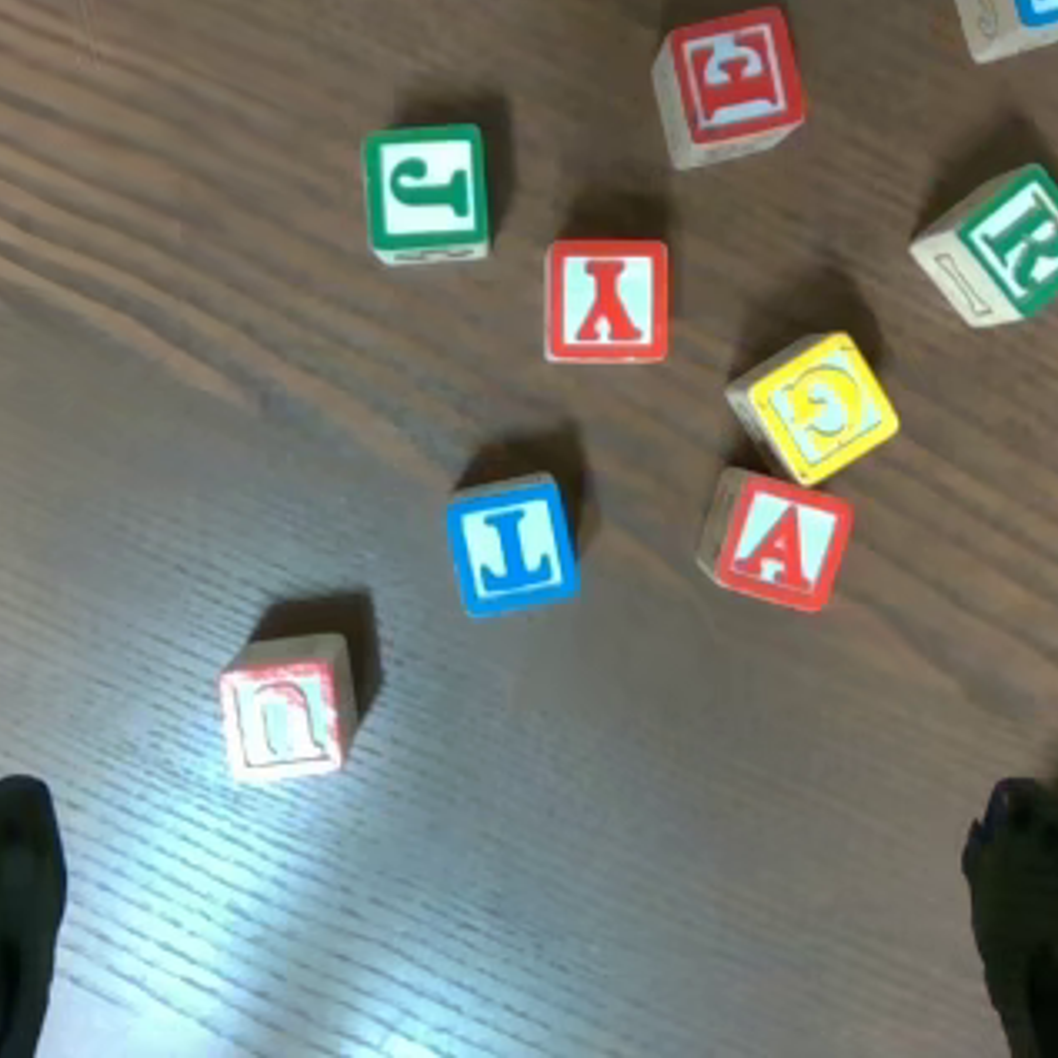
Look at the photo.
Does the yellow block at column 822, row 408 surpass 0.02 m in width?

Yes

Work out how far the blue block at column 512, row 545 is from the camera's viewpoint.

Somewhere near 0.279 m.

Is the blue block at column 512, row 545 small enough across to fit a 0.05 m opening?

Yes

